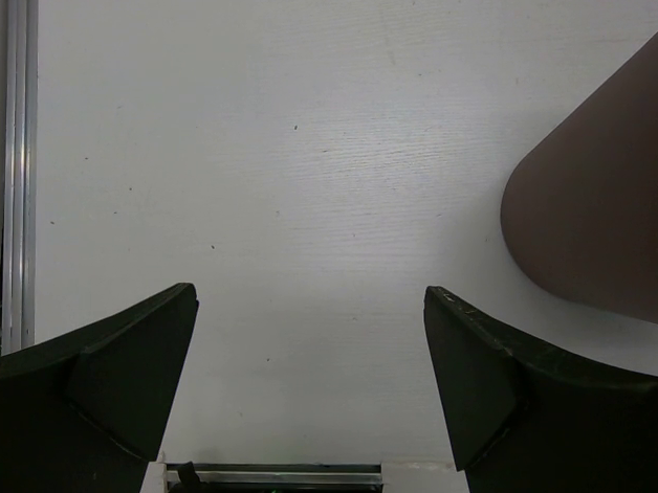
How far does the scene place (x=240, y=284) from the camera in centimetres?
39.4

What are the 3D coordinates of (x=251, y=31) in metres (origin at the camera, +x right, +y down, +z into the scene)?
(-0.077, -0.215, 0.410)

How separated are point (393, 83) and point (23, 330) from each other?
454 millimetres

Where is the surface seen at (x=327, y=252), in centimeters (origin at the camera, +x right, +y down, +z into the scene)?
(-0.2, 0.6, 38.9)

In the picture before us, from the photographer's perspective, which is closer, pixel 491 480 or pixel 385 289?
pixel 491 480

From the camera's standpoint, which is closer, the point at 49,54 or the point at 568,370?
the point at 568,370

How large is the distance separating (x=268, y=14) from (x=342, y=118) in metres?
0.13

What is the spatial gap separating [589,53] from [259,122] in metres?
0.32

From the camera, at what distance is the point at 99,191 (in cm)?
41.1

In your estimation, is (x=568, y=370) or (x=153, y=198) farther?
(x=153, y=198)

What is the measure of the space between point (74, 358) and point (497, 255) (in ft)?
1.18

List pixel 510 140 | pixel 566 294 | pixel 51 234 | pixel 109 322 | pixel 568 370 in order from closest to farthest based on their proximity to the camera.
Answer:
pixel 568 370 → pixel 109 322 → pixel 566 294 → pixel 510 140 → pixel 51 234

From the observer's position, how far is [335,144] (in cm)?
39.5

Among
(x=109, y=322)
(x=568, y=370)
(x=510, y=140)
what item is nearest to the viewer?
(x=568, y=370)

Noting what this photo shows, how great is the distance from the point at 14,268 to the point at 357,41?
427 mm

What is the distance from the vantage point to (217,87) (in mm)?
408

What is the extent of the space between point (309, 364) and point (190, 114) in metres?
0.27

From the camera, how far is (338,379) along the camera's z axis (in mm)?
381

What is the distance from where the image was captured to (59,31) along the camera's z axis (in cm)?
42.7

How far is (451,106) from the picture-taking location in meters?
0.39

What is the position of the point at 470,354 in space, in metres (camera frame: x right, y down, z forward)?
(0.035, 0.027, 0.103)

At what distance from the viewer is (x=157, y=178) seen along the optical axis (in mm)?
407

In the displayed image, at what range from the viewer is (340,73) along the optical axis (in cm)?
40.0
